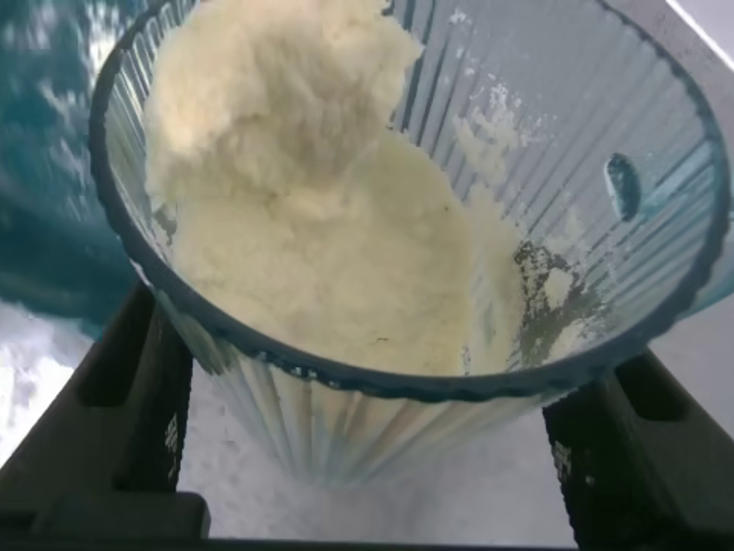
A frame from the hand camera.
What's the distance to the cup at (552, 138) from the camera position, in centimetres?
11.5
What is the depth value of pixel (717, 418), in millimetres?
493
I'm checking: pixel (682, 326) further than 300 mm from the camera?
Yep.
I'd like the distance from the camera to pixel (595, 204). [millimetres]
107
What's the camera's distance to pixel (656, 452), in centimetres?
7.7
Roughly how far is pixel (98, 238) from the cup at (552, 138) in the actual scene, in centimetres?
23.5
